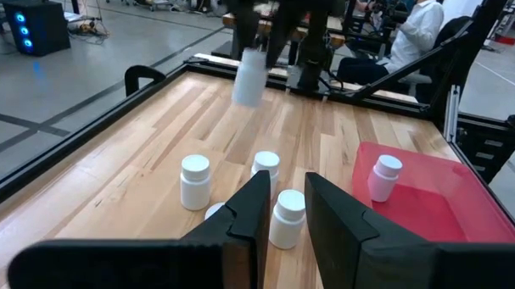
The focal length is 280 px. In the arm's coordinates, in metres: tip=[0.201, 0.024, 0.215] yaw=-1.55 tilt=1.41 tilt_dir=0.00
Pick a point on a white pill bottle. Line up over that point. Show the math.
White pill bottle: pixel (249, 77)
Where the gripper would land: below the image
Offset right in the image: about -0.027 m
Offset up in the image: about 0.256 m
Image right, in the arm's axes = (cos(yaw), sin(yaw)) = (cos(-1.55), sin(-1.55)) = (0.021, -1.000)
Image up, in the arm's axes = (-sin(yaw), cos(yaw)) = (1.000, 0.021)
Move = offset right * image right + offset up * image up = -0.027 * (0.021, -1.000) + 0.256 * (1.000, 0.021) = (0.255, 0.032) m
Goal = tip + move = (0.201, 0.024) + (0.255, 0.032) = (0.456, 0.056) m
Distance to move = sqrt(0.255^2 + 0.032^2) = 0.257 m
Already lined up (within 0.02 m)? 0.257 >= 0.02, so no
